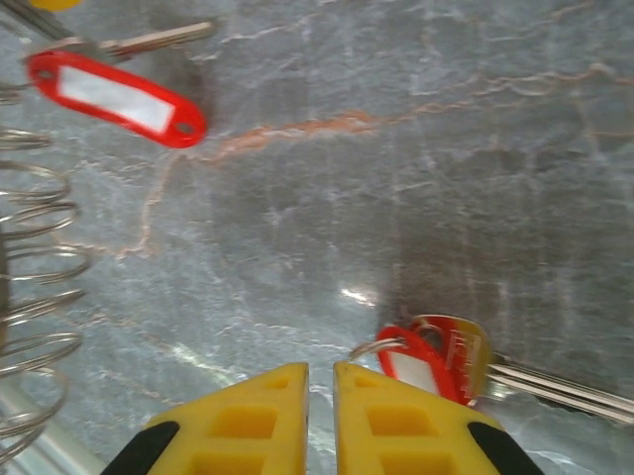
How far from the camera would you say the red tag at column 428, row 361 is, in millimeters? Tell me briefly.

The depth is 99 mm.

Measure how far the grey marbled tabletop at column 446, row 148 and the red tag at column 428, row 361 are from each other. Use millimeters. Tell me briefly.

Roughly 54 mm.

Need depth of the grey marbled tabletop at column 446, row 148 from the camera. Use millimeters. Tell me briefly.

95 mm from the camera.

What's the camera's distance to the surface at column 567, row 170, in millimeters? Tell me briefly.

Around 84 mm.

